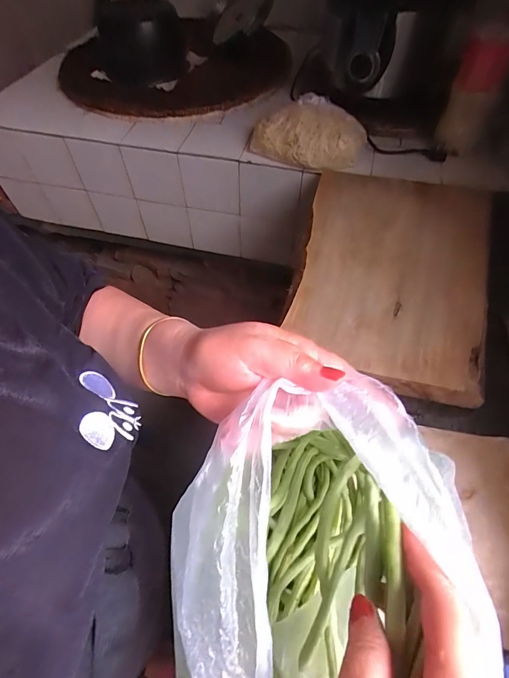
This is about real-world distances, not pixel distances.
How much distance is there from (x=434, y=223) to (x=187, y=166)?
1.787 ft

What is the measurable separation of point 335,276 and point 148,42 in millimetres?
789

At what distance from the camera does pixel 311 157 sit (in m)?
0.757

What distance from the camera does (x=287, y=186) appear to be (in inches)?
31.75

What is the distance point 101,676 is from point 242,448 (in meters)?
0.201

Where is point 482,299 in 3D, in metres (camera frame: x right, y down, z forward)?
(0.360, -0.063, 0.578)

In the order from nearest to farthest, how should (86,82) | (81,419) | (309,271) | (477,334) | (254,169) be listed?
1. (81,419)
2. (477,334)
3. (309,271)
4. (254,169)
5. (86,82)

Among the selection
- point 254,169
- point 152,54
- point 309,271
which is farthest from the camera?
point 152,54

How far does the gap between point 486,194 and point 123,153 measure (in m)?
0.797

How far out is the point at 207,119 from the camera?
0.875 m

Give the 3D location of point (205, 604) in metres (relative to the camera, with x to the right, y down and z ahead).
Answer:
(-0.026, 0.140, 0.194)

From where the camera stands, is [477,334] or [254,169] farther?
[254,169]

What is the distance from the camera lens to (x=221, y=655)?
18.8cm

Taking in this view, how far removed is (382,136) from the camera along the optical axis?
82.5 cm

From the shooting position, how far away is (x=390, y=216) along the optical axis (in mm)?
703

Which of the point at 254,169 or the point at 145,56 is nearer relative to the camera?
the point at 254,169

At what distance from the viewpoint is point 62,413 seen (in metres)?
0.226

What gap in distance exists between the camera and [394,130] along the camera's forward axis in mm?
806

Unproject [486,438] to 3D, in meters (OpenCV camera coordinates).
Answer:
(0.307, 0.132, 0.486)

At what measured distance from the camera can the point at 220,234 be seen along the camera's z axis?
99.4 centimetres

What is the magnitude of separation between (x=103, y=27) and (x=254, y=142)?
614mm

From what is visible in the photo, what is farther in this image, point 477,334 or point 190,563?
point 477,334

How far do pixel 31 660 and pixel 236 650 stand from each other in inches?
4.14
